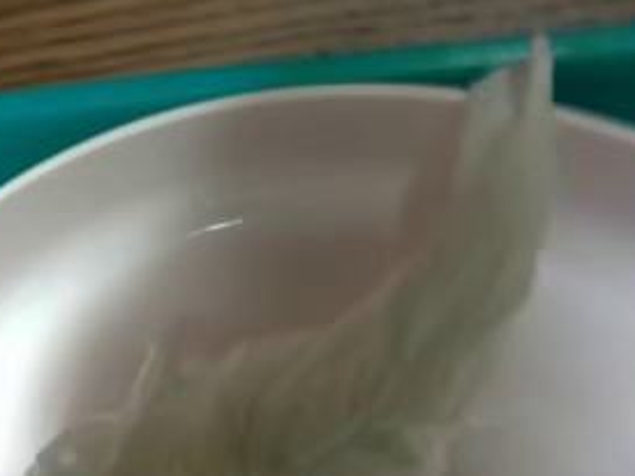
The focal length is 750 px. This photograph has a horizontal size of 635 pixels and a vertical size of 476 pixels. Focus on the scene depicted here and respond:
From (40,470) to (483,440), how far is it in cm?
6.7

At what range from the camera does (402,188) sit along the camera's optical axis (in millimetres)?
105

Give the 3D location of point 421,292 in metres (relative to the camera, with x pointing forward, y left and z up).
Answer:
(0.104, -0.013, -0.007)

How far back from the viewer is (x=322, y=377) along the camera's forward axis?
0.351ft

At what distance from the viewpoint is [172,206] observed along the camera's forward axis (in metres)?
0.106

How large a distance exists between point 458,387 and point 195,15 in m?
0.072

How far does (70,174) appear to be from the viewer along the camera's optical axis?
100 millimetres

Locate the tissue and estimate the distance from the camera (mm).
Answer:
[255, 456], 108 mm

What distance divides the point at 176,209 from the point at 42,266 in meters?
0.022

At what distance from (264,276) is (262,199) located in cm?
1.1

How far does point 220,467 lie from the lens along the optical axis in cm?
10.8

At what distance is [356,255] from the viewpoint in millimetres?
108

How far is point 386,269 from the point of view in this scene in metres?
0.107

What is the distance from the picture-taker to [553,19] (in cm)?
12.2

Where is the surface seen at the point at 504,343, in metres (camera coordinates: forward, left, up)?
(0.107, -0.025, -0.014)
